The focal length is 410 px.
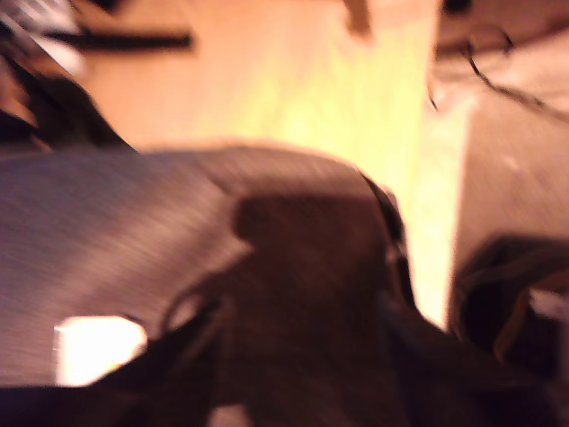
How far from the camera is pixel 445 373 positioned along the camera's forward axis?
0.086 meters

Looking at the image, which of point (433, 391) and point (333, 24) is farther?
point (333, 24)

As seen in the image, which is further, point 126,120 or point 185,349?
point 126,120

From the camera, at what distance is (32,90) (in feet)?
1.642

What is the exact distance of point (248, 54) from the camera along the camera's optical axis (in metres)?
0.440

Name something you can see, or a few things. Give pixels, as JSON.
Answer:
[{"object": "backpack", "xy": [131, 258]}]

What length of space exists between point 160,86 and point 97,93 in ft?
0.277

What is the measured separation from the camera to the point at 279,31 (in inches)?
17.16

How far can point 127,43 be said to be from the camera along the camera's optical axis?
0.490 metres

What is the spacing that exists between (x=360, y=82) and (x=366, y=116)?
0.125 feet

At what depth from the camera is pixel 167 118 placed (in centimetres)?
45.0

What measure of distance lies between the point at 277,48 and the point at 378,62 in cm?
10.7

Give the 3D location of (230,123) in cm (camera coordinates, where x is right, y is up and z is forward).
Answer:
(-5.6, 9.4, 42.6)

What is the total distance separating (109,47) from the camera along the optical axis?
0.496 meters

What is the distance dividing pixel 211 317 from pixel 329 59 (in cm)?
36.5

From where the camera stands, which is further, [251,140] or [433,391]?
[251,140]

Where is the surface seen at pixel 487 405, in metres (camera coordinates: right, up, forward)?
(0.036, -0.034, 0.071)

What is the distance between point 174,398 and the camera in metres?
0.091
